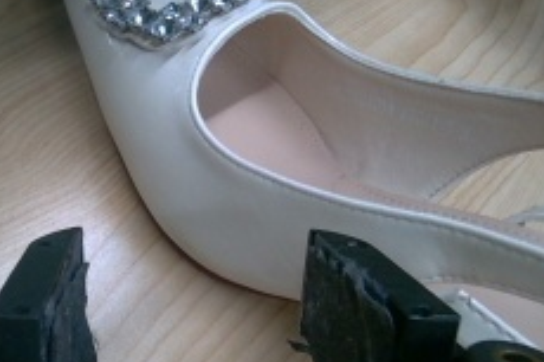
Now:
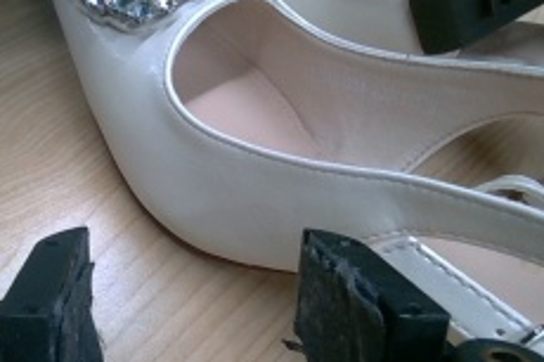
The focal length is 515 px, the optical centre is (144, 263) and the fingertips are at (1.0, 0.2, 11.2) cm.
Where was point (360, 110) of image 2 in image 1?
[387, 131]
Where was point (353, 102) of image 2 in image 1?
[380, 123]
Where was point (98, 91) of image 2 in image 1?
[117, 110]
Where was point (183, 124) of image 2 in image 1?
[206, 147]
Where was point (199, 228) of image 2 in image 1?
[222, 256]
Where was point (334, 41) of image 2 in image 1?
[363, 60]
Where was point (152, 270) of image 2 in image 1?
[172, 298]
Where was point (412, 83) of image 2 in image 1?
[445, 108]
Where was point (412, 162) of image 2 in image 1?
[440, 188]
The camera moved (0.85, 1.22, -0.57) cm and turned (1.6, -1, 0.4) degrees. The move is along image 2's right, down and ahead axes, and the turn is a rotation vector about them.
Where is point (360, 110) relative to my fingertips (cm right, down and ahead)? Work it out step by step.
Same point in image 1: (387, 131)
Lens distortion: small
Corrected for the turn = (387, 131) rotated by (-1.6, 1, -0.4) degrees = (395, 143)
Shift in x = 395 − 360 = 35 px
Pixels from centre = 395 − 144 = 251 px
Depth = (focal length × move right − pixels from centre × move ahead) ÷ shift = (515 × 0.85 − 251 × (-0.57)) ÷ 35 = (437.75 − (-143.07)) ÷ 35 = 580.82 ÷ 35 = 16.6 cm
Right of the camera = (x − centre x) × depth ÷ focal length = (360 − 144) × 16.6 ÷ 515 = 7.0 cm
Down from the camera = (y − centre y) × depth ÷ focal length = (110 − 263) × 16.6 ÷ 515 = -4.9 cm
Offset = (right, down, depth) − fingertips = (7.0, -4.9, 16.6) − (1.0, 0.2, 11.2) = (6.0, -5.1, 5.4) cm
Between the fingers? no
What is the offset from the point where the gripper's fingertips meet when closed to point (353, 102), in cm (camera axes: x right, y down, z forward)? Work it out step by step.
Same point in image 1: (380, 123)
Lens distortion: small
Corrected for the turn = (380, 123) rotated by (-1.6, 1, -0.4) degrees = (388, 136)
Shift in x = 388 − 353 = 35 px
Pixels from centre = 388 − 144 = 244 px
Depth = (focal length × move right − pixels from centre × move ahead) ÷ shift = (515 × 0.85 − 244 × (-0.57)) ÷ 35 = (437.75 − (-139.08)) ÷ 35 = 576.83 ÷ 35 = 16.5 cm
Right of the camera = (x − centre x) × depth ÷ focal length = (353 − 144) × 16.5 ÷ 515 = 6.7 cm
Down from the camera = (y − centre y) × depth ÷ focal length = (102 − 263) × 16.5 ÷ 515 = -5.2 cm
Offset = (right, down, depth) − fingertips = (6.7, -5.2, 16.5) − (1.0, 0.2, 11.2) = (5.7, -5.4, 5.3) cm
Between the fingers? no
